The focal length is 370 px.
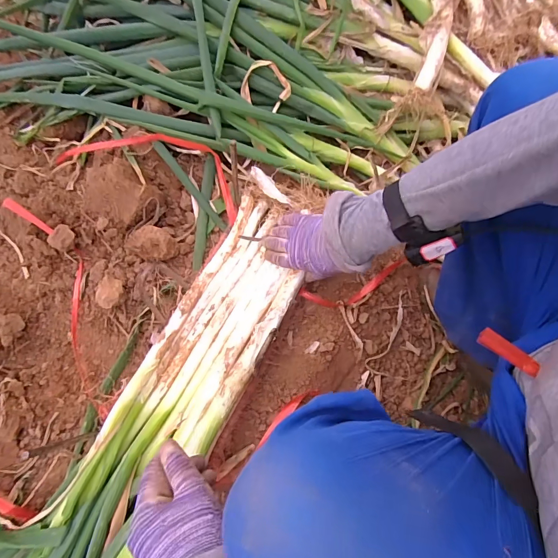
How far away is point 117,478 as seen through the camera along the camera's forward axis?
0.519 metres

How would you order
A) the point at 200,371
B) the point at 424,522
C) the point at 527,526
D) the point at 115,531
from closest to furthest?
the point at 424,522 < the point at 527,526 < the point at 115,531 < the point at 200,371

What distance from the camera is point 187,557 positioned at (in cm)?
28.9

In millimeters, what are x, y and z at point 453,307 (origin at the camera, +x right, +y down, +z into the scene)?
(283, 47, 597)

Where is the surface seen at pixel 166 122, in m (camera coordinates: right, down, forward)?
(-0.213, -0.295, 0.693)

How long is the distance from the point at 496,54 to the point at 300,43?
1.168 ft

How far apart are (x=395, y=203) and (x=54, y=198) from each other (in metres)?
0.576

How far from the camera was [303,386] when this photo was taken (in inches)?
23.97

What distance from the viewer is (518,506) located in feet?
0.935

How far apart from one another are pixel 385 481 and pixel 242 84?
684 mm

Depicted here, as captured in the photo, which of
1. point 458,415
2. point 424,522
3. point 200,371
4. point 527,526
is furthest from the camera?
point 458,415

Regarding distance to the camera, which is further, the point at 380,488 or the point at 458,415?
the point at 458,415

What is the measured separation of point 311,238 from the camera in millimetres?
522

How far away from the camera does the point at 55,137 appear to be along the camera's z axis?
2.400ft

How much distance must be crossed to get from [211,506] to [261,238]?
0.404 metres

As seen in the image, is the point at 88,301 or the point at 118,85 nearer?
the point at 88,301

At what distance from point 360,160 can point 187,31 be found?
1.353ft

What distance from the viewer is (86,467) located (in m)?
0.505

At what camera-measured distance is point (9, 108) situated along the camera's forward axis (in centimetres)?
74.5

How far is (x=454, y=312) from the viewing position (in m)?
0.596

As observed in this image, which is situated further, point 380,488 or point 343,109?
point 343,109

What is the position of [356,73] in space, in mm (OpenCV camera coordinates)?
(148, -392, 700)

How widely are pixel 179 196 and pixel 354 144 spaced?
351mm
